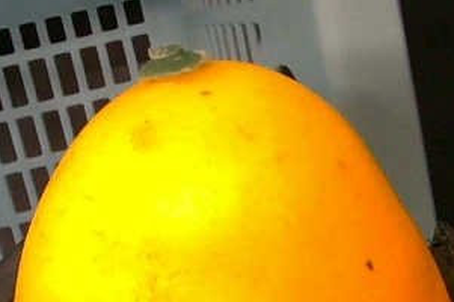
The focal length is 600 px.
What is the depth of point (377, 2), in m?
0.113
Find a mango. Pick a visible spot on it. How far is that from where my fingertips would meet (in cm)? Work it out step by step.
Where the fingertips would meet: pixel (229, 239), depth ≈ 10.0 cm
Mango: pixel (242, 280), depth ≈ 6.4 cm
Ahead = object depth - fingertip depth = 6.4 - 10.0 = -3.6 cm
Right of the fingertips ≈ -0.1 cm
Down from the fingertips ≈ -0.4 cm
Distance = √(ahead² + right² + down²) = √((-3.6)² + (-0.1)² + (-0.4)²) = 3.6 cm
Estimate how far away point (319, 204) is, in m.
0.068
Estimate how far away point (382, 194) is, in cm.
7.4
